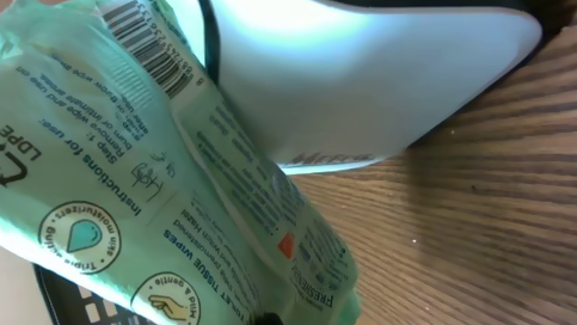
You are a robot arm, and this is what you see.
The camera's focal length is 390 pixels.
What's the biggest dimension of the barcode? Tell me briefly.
The real-world length of the barcode comes to approximately 2.1 centimetres.
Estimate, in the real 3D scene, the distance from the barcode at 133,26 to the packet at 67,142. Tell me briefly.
Measured in 3D, the distance from the barcode at 133,26 to the packet at 67,142 is 2.8 centimetres.
